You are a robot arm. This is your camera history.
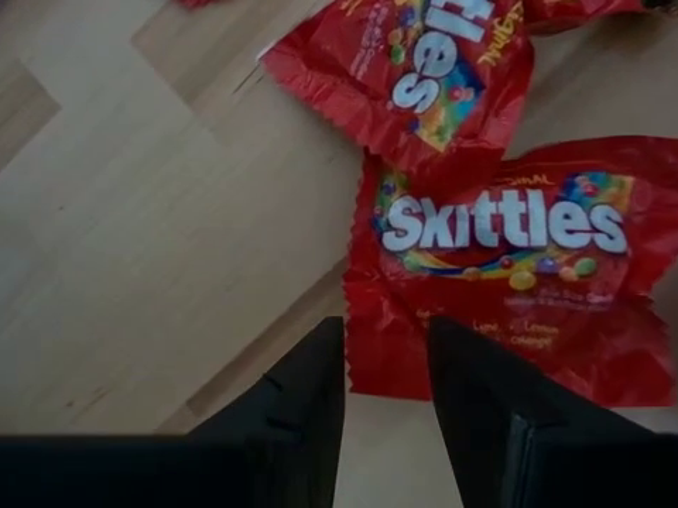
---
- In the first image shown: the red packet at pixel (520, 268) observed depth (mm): 105
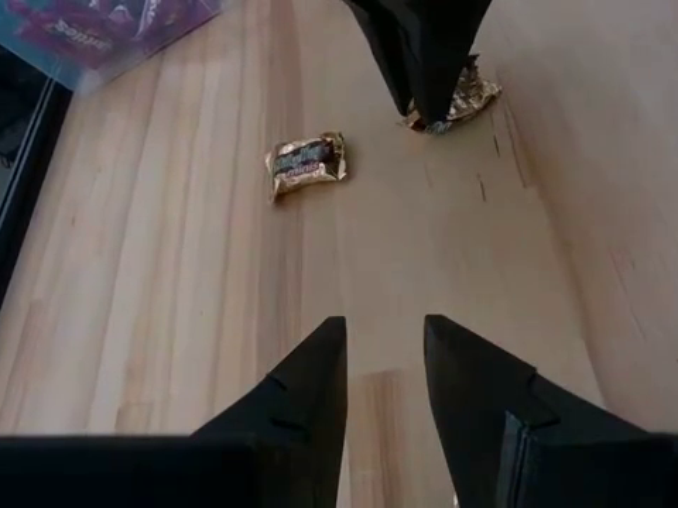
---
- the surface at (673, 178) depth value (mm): 166
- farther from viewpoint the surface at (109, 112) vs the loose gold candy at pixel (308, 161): surface at (109, 112)
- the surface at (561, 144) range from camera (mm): 193
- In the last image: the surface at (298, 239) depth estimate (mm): 239
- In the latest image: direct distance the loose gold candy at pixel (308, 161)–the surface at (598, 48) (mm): 145
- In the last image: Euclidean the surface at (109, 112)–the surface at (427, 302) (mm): 361
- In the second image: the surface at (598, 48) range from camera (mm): 204
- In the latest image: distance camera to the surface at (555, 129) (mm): 197
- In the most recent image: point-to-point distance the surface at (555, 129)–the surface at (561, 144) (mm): 9
